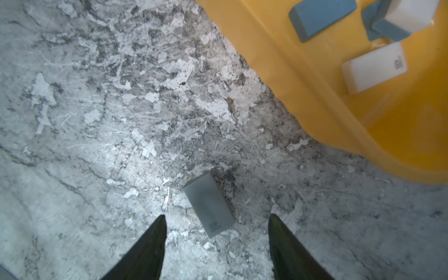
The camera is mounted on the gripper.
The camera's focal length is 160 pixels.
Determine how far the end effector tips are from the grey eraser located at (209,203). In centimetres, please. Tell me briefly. The grey eraser located at (209,203) sits 3.1 cm from the gripper's fingertips.
